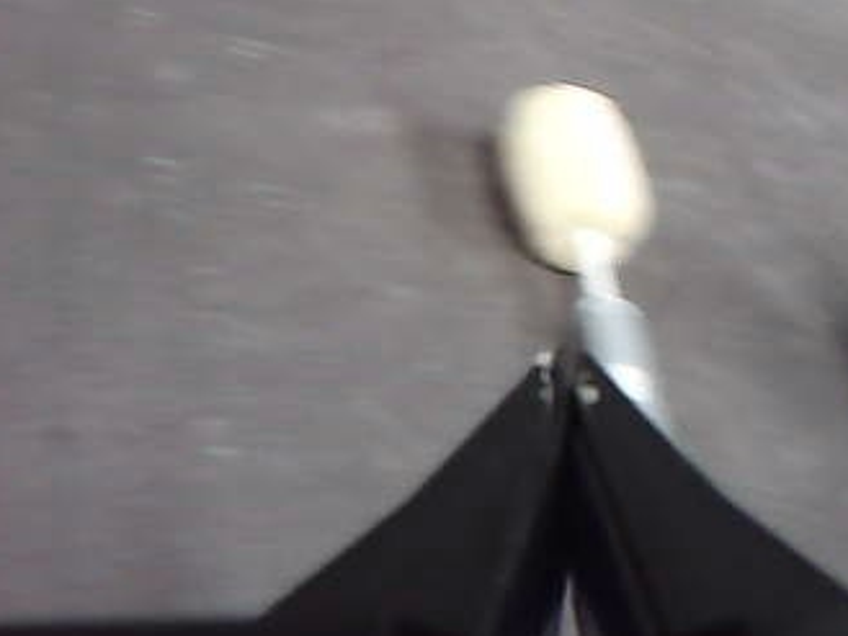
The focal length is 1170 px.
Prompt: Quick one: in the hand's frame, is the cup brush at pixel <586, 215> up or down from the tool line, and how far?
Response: down: 0.111 meters

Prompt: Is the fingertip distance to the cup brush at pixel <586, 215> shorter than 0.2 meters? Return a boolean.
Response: false

